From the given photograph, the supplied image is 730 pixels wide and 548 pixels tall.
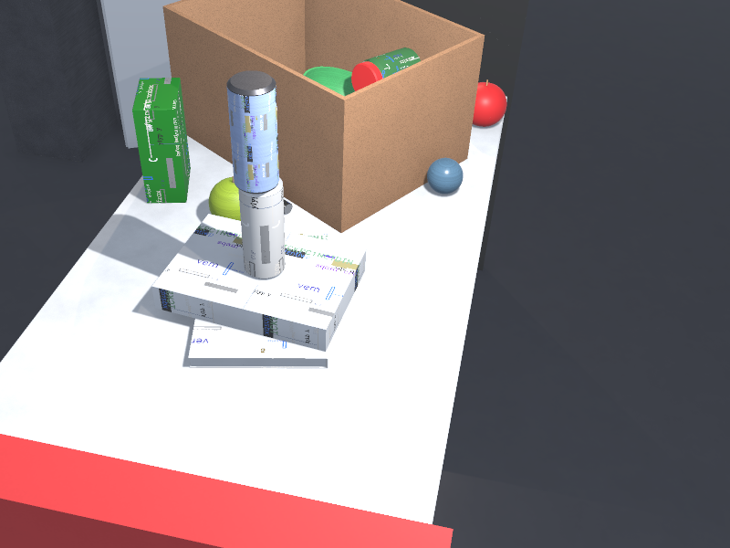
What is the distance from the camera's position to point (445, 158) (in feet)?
4.243

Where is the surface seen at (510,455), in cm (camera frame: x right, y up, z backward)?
(31.4, -39.1, -179.1)

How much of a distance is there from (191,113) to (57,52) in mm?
1180

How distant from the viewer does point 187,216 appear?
1.245 m

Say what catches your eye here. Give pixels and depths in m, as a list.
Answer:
- ball (444,175): 1.277 m
- can (254,131): 0.909 m
- box (161,139): 1.196 m

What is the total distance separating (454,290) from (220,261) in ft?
1.051

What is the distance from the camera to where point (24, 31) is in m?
2.322

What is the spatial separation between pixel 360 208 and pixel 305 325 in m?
0.292

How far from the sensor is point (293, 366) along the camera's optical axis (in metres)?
1.021

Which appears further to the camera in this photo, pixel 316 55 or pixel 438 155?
pixel 316 55

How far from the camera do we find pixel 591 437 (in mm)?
1838

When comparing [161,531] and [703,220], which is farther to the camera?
[703,220]

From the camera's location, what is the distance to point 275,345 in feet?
3.358

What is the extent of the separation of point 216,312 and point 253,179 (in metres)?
0.187

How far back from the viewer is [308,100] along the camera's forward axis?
1.139 metres

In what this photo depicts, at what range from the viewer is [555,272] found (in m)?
2.265

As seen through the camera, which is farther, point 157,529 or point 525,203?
point 525,203

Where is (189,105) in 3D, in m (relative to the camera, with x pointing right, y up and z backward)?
(-0.290, 0.278, -1.369)
